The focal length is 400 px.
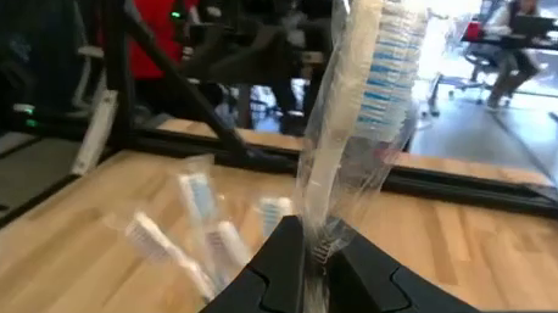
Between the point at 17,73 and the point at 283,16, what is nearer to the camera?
the point at 283,16

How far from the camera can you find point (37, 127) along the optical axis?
749mm

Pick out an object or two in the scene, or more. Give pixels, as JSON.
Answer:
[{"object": "clear-sleeved toothbrush", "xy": [350, 112]}]

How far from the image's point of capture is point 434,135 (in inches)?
127.15

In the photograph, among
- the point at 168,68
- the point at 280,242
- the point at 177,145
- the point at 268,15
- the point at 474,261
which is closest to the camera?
the point at 280,242

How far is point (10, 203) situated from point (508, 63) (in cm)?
440.1

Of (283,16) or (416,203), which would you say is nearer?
(283,16)

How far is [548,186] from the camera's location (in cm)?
64.0

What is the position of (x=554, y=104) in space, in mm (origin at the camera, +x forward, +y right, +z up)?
(3993, 2796, 529)

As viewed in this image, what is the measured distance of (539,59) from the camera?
3888 mm

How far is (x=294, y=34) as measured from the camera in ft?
1.242

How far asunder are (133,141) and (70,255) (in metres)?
0.295

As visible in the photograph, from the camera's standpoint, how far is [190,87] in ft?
2.102

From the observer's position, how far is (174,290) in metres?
0.402

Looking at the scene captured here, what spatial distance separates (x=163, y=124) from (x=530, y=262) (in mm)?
670

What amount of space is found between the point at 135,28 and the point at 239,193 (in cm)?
30.1

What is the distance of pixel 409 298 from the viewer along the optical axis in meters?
0.062

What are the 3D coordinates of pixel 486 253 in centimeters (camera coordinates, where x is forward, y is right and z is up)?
(49.7, 26.4, -12.4)
